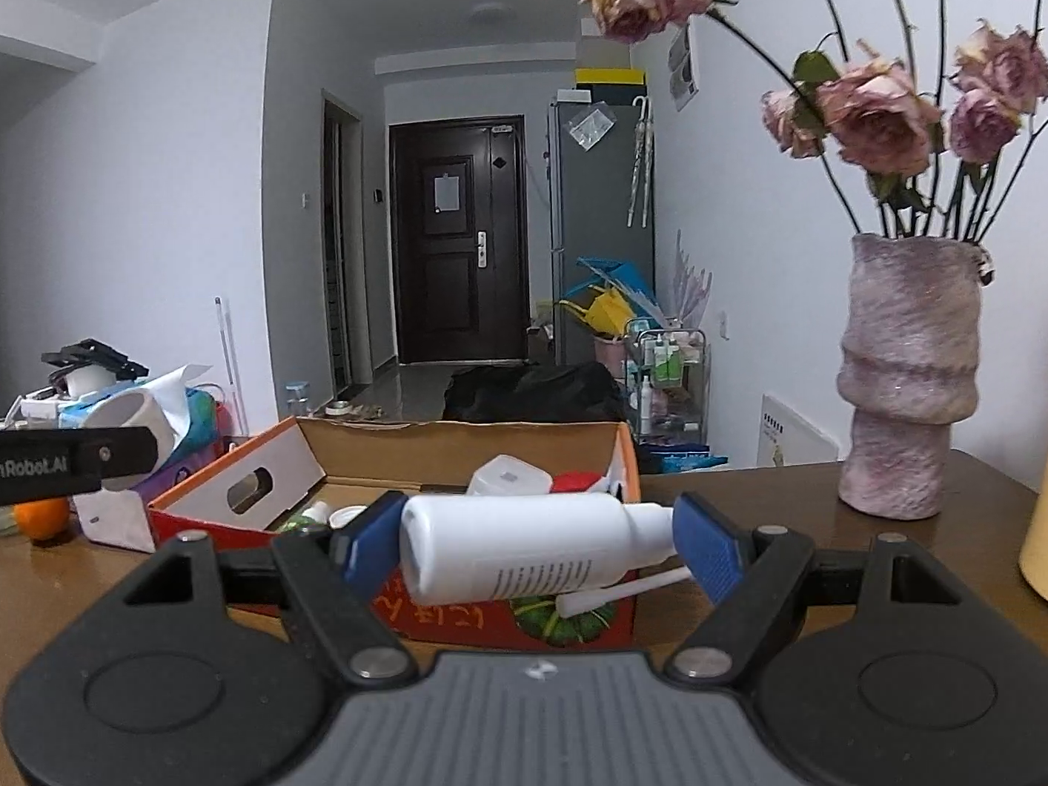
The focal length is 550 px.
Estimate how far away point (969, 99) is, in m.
0.246
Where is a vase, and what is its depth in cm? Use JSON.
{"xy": [910, 342], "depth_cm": 36.0}
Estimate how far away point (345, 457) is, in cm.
51.8
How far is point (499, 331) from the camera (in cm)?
474.0
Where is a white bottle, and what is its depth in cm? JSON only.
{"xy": [465, 546], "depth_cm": 11.2}
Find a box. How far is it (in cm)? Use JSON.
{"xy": [247, 492], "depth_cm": 40.7}
